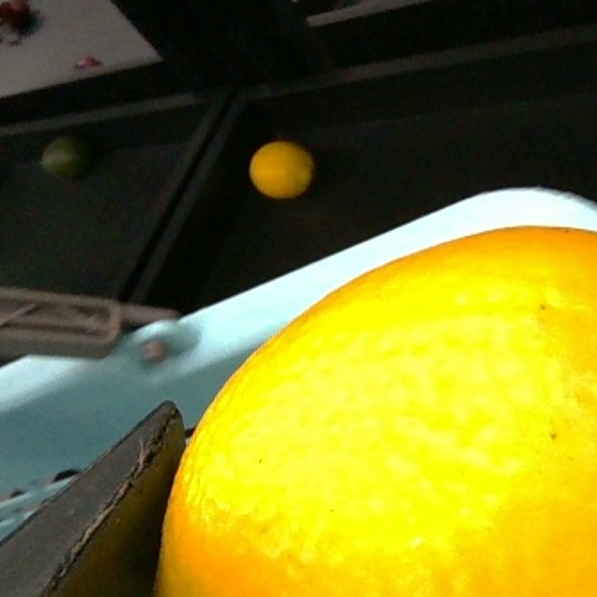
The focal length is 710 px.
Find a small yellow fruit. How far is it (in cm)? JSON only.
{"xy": [283, 167], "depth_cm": 83.2}
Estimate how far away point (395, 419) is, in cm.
6.9
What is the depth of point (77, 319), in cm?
17.3
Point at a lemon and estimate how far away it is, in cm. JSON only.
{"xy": [465, 496], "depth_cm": 6.4}
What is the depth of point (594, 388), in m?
0.07
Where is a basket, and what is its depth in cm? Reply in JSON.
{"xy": [36, 406], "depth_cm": 19.6}
